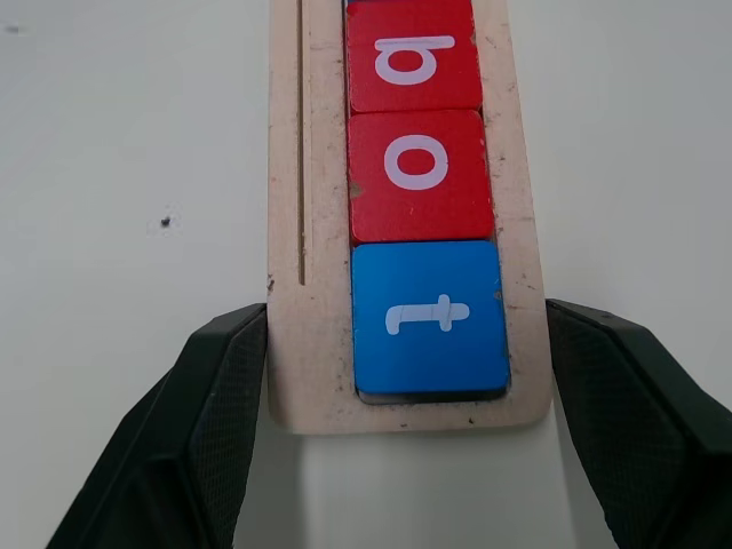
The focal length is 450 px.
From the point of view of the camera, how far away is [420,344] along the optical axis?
9.0cm

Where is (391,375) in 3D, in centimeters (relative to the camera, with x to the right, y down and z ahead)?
(0.6, 2.0, 9.0)

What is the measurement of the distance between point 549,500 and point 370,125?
0.091 metres

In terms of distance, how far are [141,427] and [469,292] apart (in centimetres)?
6.3

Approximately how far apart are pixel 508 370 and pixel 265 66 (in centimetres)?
9.9

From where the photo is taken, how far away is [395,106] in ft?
0.337

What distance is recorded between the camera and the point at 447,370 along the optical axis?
0.090m

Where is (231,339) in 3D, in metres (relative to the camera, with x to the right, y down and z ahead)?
(-0.022, 0.011, 0.077)

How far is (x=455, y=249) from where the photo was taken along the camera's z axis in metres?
0.094

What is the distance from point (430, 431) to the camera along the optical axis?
0.324ft

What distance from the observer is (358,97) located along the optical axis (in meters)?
0.104

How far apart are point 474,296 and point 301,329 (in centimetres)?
3.6

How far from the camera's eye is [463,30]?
0.354ft

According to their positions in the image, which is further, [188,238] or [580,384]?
[188,238]

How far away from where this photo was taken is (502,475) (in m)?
0.097

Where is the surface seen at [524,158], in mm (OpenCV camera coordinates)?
(38, -27, 103)

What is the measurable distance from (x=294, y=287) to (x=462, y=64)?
0.065 metres

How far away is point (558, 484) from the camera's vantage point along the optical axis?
0.096 m
